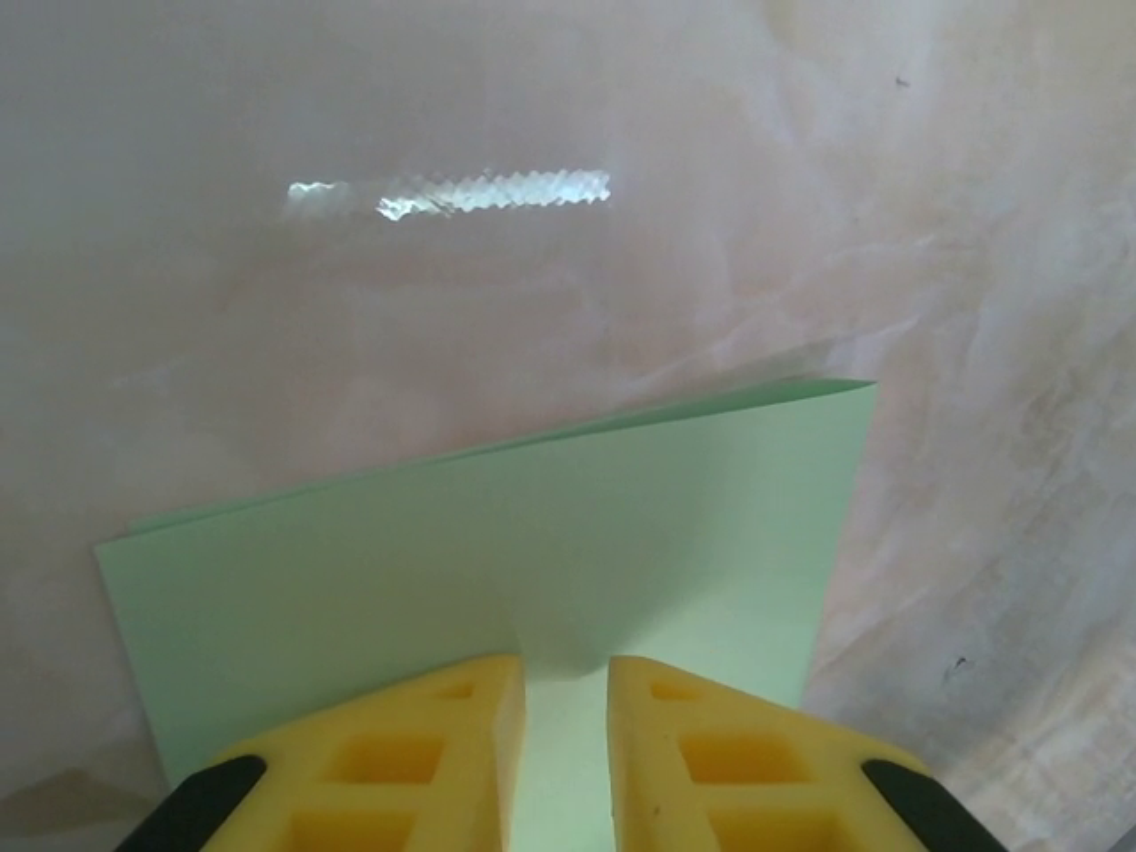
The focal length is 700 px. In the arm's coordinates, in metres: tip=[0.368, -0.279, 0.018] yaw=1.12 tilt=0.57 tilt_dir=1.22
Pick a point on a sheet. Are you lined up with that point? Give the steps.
Sheet: at (533, 533)
Going straight down, the gripper lands at: (549, 672)
Offset right in the picture ≈ -0.002 m
Offset up in the picture ≈ 0.023 m
Picture right, in the arm's axes = (cos(yaw), sin(yaw)) = (cos(1.12), sin(1.12)) = (0.436, 0.900)
Picture up, in the arm's axes = (-sin(yaw), cos(yaw)) = (-0.900, 0.436)
Move = offset right × picture right + offset up × picture up = -0.002 × (0.436, 0.900) + 0.023 × (-0.900, 0.436) = (-0.022, 0.008) m
New position = tip + move = (0.368, -0.279) + (-0.022, 0.008) = (0.346, -0.271) m
Length of the move = √((-0.022)² + 0.008²) = 0.023 m
Lined up (within 0.02 m)? 0.023 ≥ 0.02, so no
